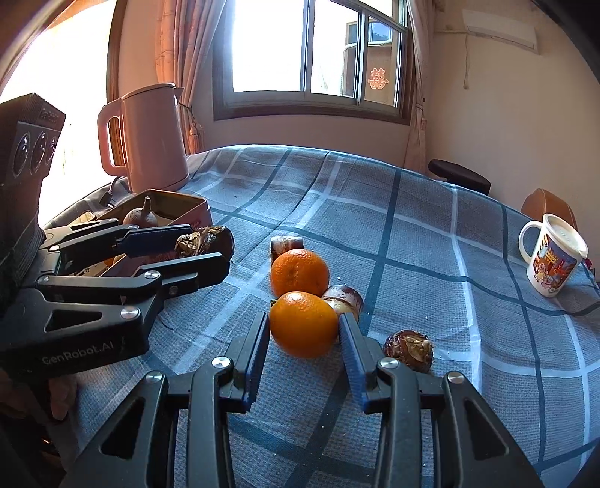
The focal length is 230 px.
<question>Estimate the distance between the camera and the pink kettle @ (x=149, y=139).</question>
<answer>32.4 centimeters.</answer>
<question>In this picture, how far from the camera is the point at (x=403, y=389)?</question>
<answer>6.1 centimeters.</answer>
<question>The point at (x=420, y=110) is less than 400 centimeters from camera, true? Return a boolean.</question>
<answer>True</answer>
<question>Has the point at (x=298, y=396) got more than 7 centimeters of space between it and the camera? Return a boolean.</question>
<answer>True</answer>
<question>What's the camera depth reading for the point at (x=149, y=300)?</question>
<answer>7.9 centimeters.</answer>
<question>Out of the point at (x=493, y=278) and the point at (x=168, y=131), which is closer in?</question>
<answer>The point at (x=493, y=278).</answer>
